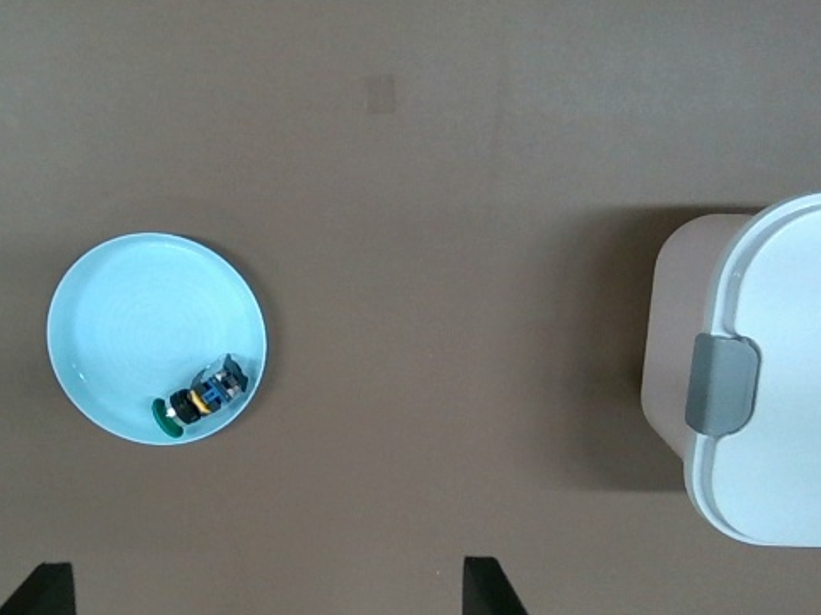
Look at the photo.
**Question:** Camera view: the blue plate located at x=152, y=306 left or right of the gripper?
**Answer:** left

**Question:** How far ahead of your fingertips is the blue plate, counting only the way the gripper faces? Use meters.
**Answer:** 0.402

